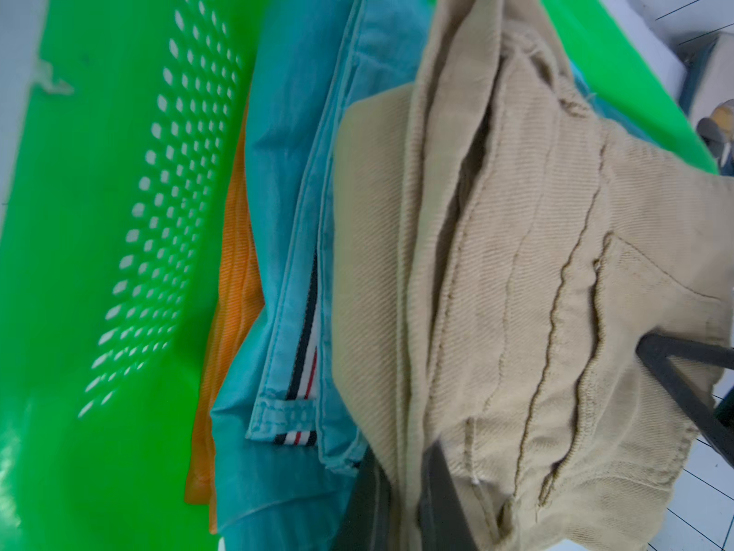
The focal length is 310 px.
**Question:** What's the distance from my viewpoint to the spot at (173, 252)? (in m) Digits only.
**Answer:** 0.136

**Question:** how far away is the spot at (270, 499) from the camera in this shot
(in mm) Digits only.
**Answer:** 123

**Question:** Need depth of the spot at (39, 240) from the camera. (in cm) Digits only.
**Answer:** 8.1

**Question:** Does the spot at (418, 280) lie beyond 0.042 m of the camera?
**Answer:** yes

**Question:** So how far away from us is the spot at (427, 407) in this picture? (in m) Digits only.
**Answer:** 0.086

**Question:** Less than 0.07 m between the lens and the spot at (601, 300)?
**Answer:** no

